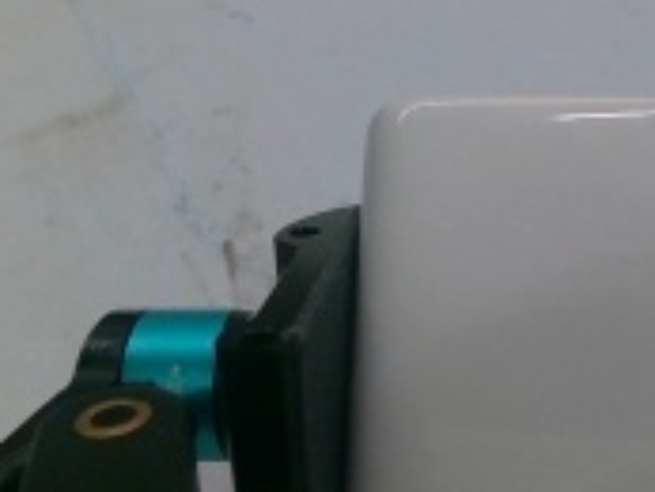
Query: I need to know which is nearer the camera, the white adapter seen at (569,327) or point (217,20).
1. point (217,20)
2. the white adapter seen at (569,327)
Result: 2
Query: Need depth of point (410,490) from the camera.
1. 0.087 m
2. 0.175 m
3. 0.043 m
Result: 1
Query: How far does point (35,342) lie from the point of view of this shot?
1. 0.186 m
2. 0.127 m
Result: 1
Query: Find the distance between point (282,395) and the camera.
1. 0.457 m
2. 0.071 m
3. 0.132 m
4. 0.246 m
Result: 2
Query: Roughly how far is point (210,304) from the white adapter seen at (569,327) in the actual scene?
1. 0.108 m
2. 0.064 m
3. 0.185 m
4. 0.315 m
Result: 1
Query: Give me the depth of point (210,304).
1. 0.029 m
2. 0.099 m
3. 0.182 m
4. 0.054 m
Result: 3
Query: How far does point (460,92) lie from the point of view of this shot?
1. 0.323 m
2. 0.515 m
3. 0.202 m
Result: 3
Query: camera to point (494,32) distance pls
1. 0.103 m
2. 0.432 m
3. 0.211 m
4. 0.883 m
Result: 3
